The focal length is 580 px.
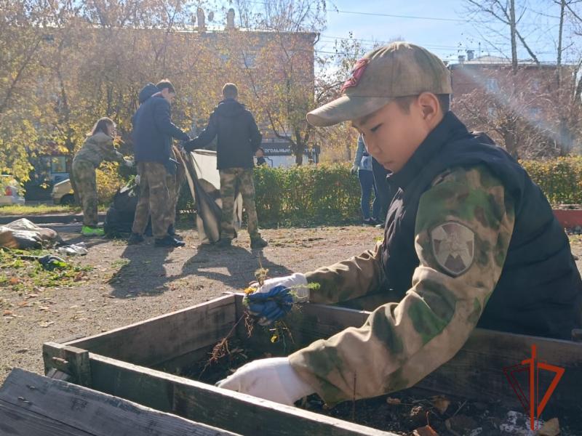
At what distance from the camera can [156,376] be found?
5.85ft

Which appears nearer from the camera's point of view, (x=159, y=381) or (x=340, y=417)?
(x=159, y=381)

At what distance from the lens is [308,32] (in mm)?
23969

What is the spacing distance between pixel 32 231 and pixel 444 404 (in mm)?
8351

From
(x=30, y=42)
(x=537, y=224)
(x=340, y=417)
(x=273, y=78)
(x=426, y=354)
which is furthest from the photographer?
(x=273, y=78)

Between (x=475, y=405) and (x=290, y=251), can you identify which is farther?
(x=290, y=251)

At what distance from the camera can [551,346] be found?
6.19ft

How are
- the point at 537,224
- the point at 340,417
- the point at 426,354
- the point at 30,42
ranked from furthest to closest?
the point at 30,42 → the point at 340,417 → the point at 537,224 → the point at 426,354

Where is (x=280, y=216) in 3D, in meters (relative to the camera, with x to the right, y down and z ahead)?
(-0.25, -0.04, 13.57)

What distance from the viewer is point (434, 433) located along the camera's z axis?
2041 millimetres

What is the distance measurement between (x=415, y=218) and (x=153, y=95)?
289 inches

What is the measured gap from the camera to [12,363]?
4.16m

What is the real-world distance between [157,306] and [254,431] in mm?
4211

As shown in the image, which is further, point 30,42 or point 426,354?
point 30,42

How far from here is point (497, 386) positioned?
2.08m

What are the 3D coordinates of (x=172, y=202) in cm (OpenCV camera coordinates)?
(-184, -24, 898)

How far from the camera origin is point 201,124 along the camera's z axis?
2483 cm

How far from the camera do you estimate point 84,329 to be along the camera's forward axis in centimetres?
493

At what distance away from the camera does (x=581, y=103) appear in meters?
21.8

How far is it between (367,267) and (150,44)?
1962 centimetres

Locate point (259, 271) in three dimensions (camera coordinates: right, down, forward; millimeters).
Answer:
(-139, 235, 2531)

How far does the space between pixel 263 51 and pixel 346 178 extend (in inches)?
449

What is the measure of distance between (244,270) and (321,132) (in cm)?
1709
